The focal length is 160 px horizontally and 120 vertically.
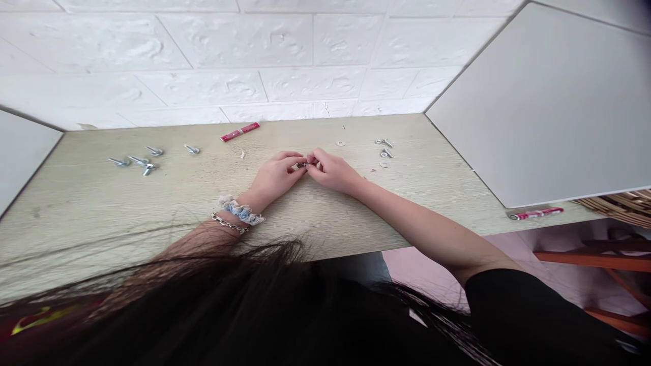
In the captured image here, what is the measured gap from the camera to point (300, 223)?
0.27 meters

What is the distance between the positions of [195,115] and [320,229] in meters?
0.42

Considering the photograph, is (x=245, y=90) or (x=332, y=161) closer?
(x=332, y=161)

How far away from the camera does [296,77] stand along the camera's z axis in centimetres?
30.0

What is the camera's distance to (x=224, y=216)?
0.23 m

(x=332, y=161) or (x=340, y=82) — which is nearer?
(x=332, y=161)

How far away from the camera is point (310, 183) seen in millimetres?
312

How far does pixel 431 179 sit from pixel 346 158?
184 millimetres

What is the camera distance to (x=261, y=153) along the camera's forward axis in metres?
0.34

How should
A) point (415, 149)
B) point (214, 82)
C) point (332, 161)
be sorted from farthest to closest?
1. point (415, 149)
2. point (214, 82)
3. point (332, 161)

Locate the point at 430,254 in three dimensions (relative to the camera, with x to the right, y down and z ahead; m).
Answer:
(0.158, 0.132, 0.230)

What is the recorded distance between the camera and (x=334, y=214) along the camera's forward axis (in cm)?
28.4

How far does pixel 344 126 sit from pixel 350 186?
0.24 m

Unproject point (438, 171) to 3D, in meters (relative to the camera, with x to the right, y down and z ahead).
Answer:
(0.257, -0.037, 0.347)

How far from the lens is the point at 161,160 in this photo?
33.3 centimetres

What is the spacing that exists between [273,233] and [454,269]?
265mm

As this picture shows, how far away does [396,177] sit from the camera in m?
0.33

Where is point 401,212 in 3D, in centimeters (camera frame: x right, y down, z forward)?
(12.0, 5.4, 23.6)

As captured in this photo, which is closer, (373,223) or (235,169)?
(373,223)

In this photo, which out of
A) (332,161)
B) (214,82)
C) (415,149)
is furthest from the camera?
(415,149)

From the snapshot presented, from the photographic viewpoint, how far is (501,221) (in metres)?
0.29

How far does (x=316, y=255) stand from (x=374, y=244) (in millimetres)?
95

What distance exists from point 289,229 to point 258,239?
51mm
